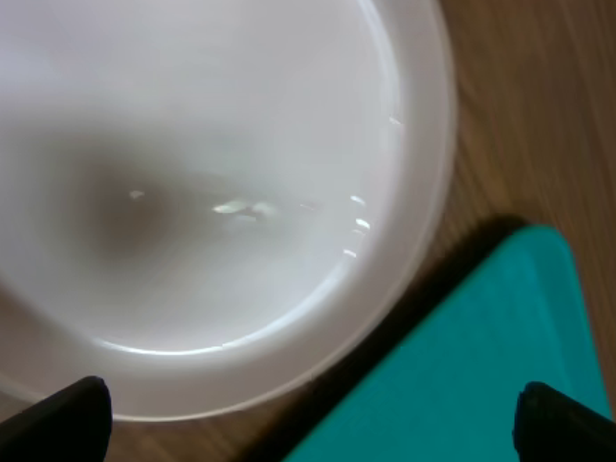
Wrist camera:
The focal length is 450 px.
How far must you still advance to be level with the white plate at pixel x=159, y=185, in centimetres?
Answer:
~8.2 centimetres
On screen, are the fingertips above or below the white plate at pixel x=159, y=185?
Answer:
below
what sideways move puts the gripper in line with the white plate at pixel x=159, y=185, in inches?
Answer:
left: 2.1 inches
